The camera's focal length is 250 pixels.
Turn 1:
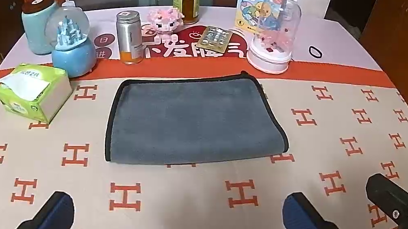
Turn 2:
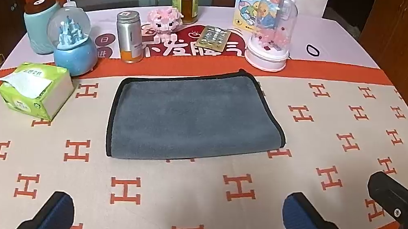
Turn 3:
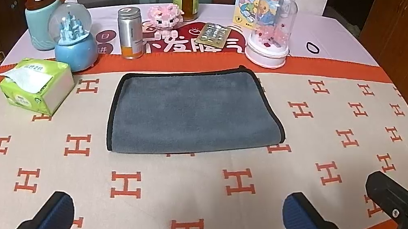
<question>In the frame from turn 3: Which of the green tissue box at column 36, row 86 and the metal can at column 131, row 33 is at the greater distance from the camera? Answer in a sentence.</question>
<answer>Comparing the green tissue box at column 36, row 86 with the metal can at column 131, row 33, the object at greater depth is the metal can.</answer>
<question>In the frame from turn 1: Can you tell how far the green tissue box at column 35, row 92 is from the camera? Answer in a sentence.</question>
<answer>From where the picture was taken, the green tissue box at column 35, row 92 is about 39.8 cm away.</answer>
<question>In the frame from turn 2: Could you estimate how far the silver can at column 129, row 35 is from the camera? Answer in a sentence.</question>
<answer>Relative to the camera, the silver can at column 129, row 35 sits at a depth of 50.6 cm.</answer>
